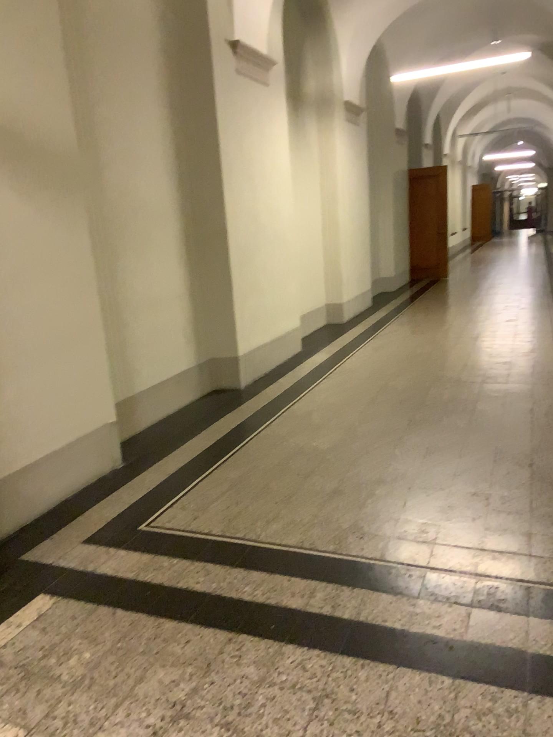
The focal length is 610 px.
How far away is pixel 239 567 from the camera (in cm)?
272

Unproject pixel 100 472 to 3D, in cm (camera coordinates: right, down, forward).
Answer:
(-112, 67, 388)

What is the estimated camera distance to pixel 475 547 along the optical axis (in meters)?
2.74

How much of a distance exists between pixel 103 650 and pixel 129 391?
257 centimetres

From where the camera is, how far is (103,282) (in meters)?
4.27

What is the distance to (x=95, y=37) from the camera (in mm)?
4113

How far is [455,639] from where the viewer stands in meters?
2.15

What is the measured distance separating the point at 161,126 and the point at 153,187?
511 mm

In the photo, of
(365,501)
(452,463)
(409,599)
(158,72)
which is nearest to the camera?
(409,599)

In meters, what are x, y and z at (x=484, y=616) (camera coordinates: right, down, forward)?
(0.76, 0.92, 2.27)

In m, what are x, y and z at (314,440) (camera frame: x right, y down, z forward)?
(0.25, 0.51, 4.21)

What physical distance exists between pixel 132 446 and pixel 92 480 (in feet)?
1.93

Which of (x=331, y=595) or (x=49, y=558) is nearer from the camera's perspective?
(x=331, y=595)

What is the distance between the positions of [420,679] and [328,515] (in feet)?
3.91

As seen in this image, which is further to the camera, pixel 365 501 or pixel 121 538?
pixel 365 501

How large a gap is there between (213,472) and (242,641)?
1.62 metres

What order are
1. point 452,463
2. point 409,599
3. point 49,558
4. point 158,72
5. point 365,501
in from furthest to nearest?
point 158,72, point 452,463, point 365,501, point 49,558, point 409,599

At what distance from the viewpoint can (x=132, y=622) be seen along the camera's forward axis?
238 centimetres

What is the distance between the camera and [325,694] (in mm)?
1947

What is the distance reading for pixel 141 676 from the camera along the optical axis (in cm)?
208

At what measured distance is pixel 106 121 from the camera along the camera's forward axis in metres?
4.24

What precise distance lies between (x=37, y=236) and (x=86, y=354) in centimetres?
77

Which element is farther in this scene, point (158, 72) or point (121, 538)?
point (158, 72)
